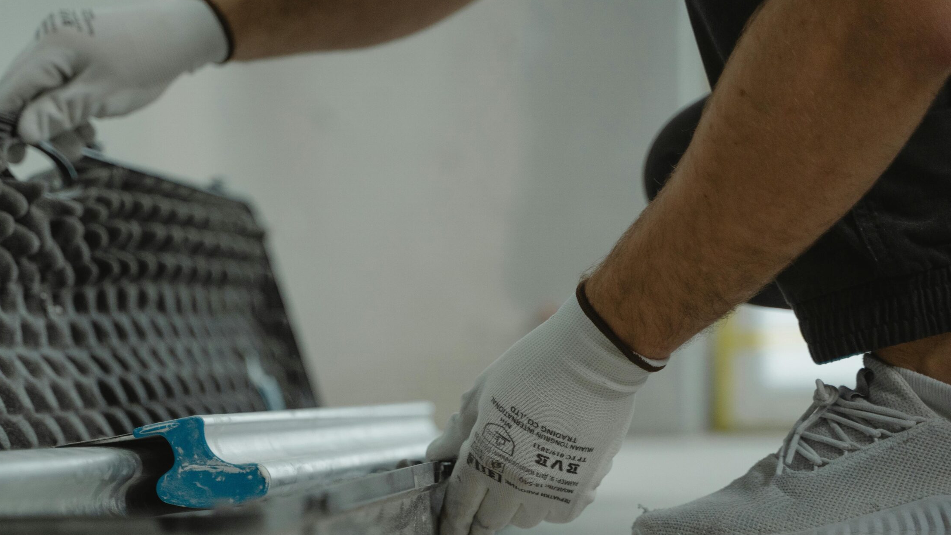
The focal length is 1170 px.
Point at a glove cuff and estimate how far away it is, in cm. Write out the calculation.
Pixel: (614, 336)
Endpoints: (577, 296), (654, 371)
Size in pixels = sqrt((654 - 577)^2 + (371 - 296)^2) = 107 px
Physical size ≈ 7.1 cm
Depth = focal length * physical size / size in pixels = 1170 * 7.1 / 107 = 77.6 cm
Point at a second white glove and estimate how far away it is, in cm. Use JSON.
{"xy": [537, 427], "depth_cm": 78.8}
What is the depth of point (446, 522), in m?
0.817
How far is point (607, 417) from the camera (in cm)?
79.3
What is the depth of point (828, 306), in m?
0.820
